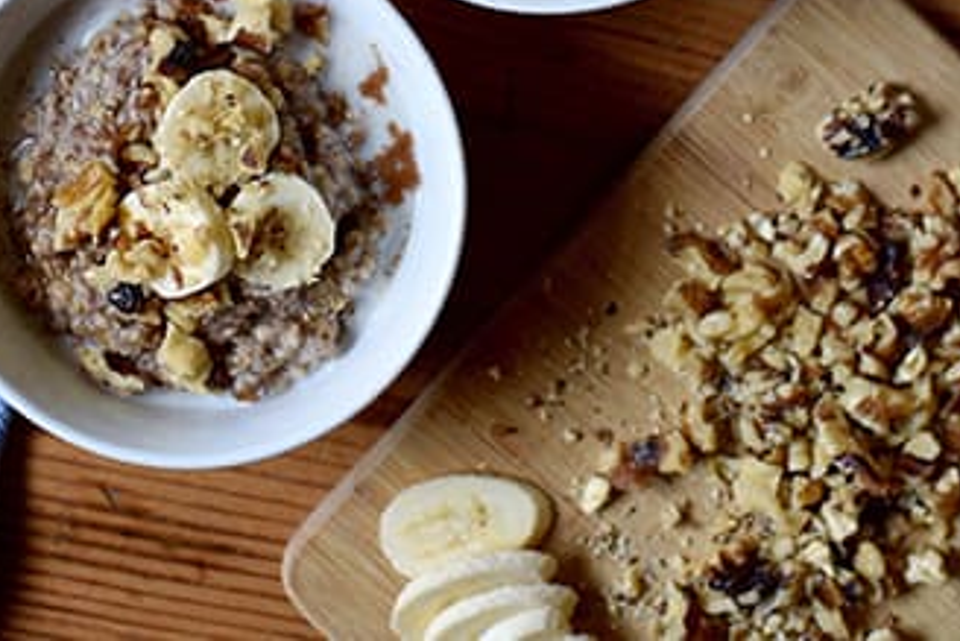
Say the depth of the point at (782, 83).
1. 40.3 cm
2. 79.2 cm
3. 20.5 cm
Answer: 2.
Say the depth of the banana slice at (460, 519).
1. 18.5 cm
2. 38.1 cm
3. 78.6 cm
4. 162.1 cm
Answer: 3.
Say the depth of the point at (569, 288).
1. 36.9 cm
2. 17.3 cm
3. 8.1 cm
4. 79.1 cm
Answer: 4.
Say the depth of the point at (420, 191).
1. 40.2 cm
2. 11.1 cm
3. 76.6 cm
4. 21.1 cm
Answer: 3.
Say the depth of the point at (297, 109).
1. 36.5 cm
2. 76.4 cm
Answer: 2.
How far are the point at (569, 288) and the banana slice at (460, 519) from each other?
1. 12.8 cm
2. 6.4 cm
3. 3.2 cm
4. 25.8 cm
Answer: 2.
